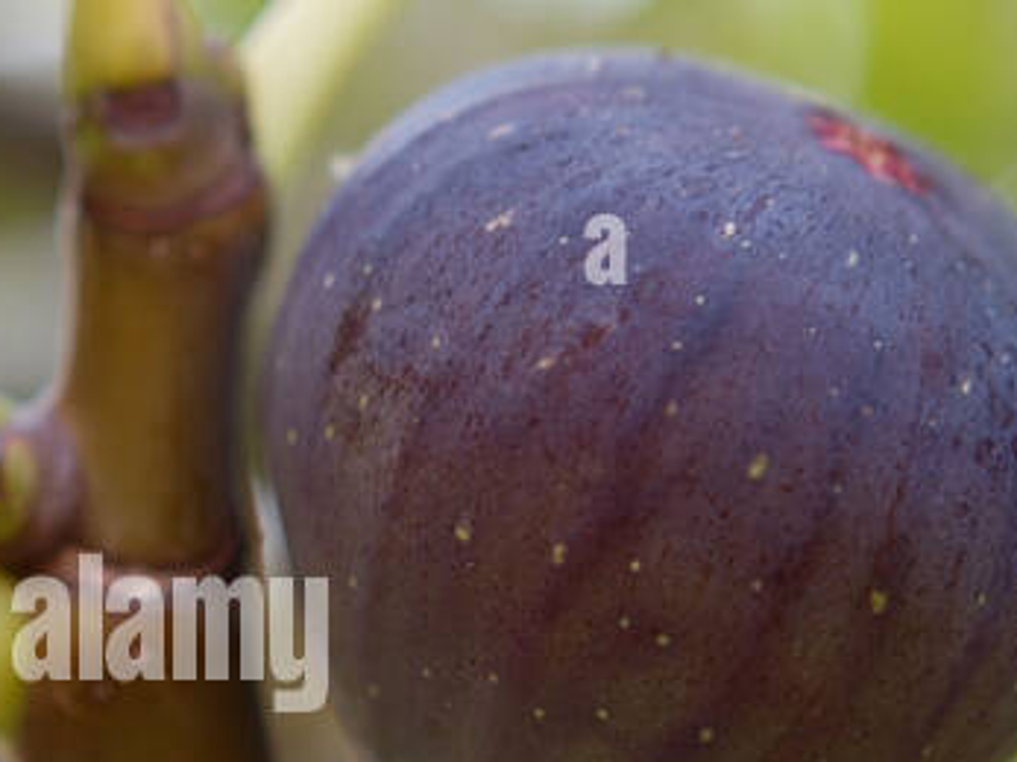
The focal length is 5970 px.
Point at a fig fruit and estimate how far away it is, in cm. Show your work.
Location: (681, 485)
Opposite edges: (347, 183), (997, 760)
Apparent size = √((997 - 347)² + (760 - 183)²) = 869 px
True size ≈ 4.7 cm
Depth = focal length · true size / apparent size = 5970 · 4.7 / 869 = 32.3 cm
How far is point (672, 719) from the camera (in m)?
0.321
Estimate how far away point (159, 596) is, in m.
0.331
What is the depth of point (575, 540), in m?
0.321
